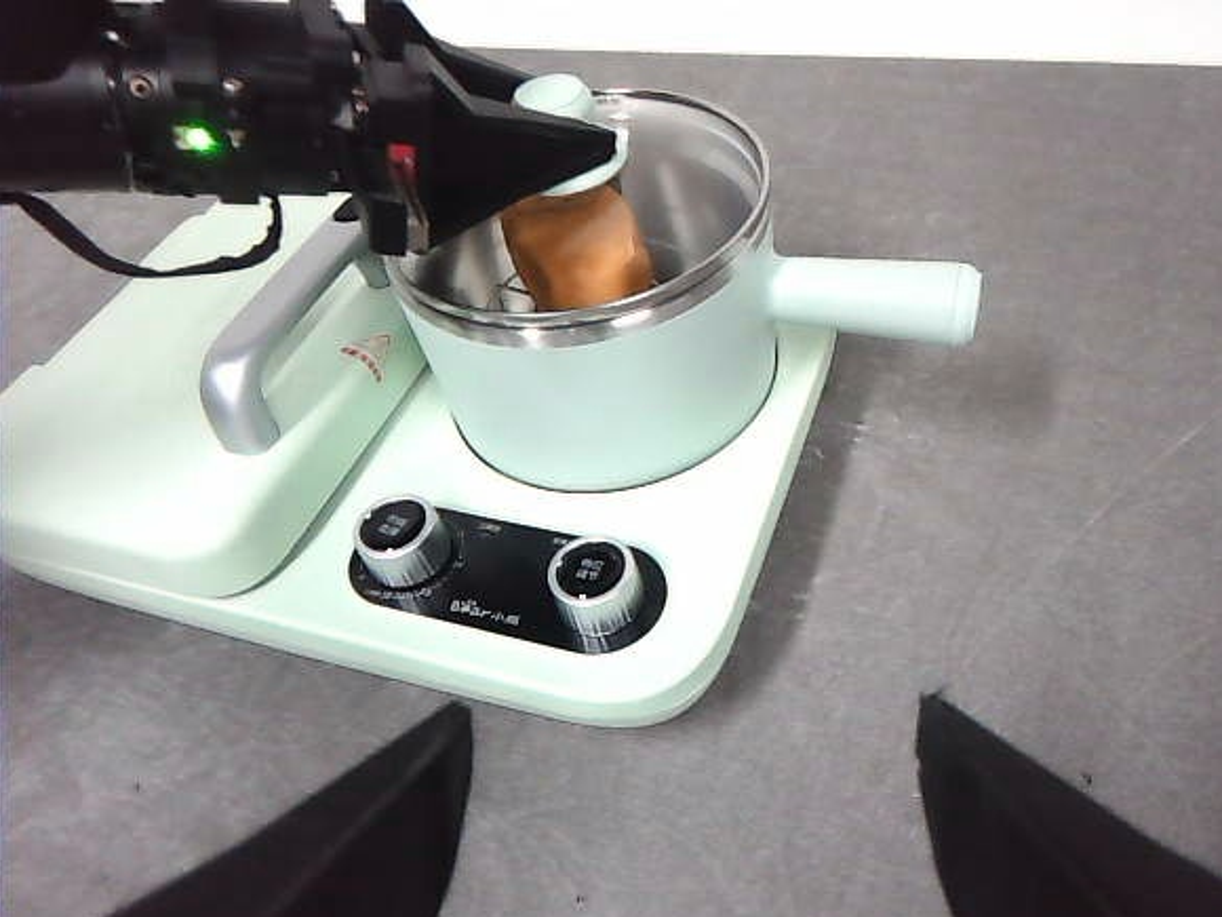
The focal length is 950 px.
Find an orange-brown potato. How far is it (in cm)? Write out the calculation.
Position in the image: (578, 245)
Endpoints: (516, 268), (640, 226)
Apparent size = √((640 - 516)² + (268 - 226)²) = 131 px
Physical size ≈ 5.3 cm
Depth = focal length · physical size / apparent size = 950 · 5.3 / 131 = 38.4 cm
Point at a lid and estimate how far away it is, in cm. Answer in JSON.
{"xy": [673, 182], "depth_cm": 41.7}
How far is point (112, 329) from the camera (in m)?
0.46
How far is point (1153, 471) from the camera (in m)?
0.44
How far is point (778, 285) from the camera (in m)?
0.38
